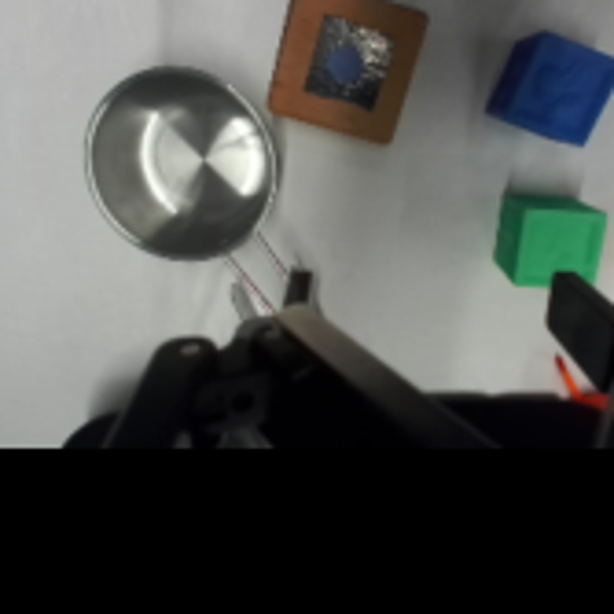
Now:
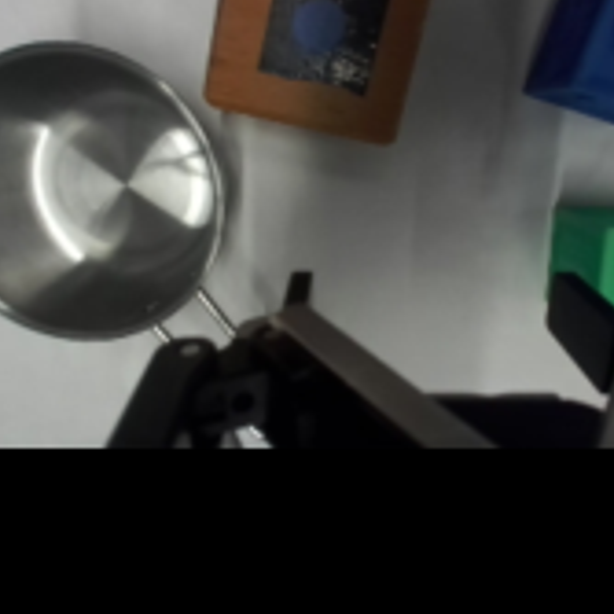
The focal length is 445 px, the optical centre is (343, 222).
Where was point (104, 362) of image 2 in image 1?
[179, 283]
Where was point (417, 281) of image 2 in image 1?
[402, 240]
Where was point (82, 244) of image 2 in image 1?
[174, 201]
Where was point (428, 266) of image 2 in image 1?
[410, 230]
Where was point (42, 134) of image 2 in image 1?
[152, 117]
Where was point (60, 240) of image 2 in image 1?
[159, 196]
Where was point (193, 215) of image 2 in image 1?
[247, 186]
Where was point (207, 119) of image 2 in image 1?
[265, 117]
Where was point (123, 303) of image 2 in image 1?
[201, 240]
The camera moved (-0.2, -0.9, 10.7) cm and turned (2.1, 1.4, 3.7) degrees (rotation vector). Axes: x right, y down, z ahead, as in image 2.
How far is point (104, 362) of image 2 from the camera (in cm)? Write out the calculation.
In image 1: (179, 283)
Lens distortion: small
Corrected for the turn = (179, 283) rotated by (-2.1, -1.4, -3.7) degrees = (170, 311)
Parallax in x = 170 - 104 = 66 px
Pixels from centre = 170 - 343 = -173 px
Depth = (focal length * move right - pixels from centre * move ahead) / parallax = (445 * (-0.2) - (-173) * 10.7) / 66 = (-89 - (-1851.1)) / 66 = 1762.1 / 66 = 26.7 cm
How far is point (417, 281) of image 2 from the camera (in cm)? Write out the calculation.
In image 1: (402, 240)
Lens distortion: small
Corrected for the turn = (402, 240) rotated by (-2.1, -1.4, -3.7) degrees = (393, 253)
Parallax in y = 253 - 281 = -28 px
Pixels from centre = 253 - 222 = 31 px
Depth = (focal length * move down - pixels from centre * move ahead) / parallax = (445 * (-0.9) - 31 * 10.7) / (-28) = (-400.5 - 331.7) / (-28) = -732.2 / (-28) = 26.2 cm
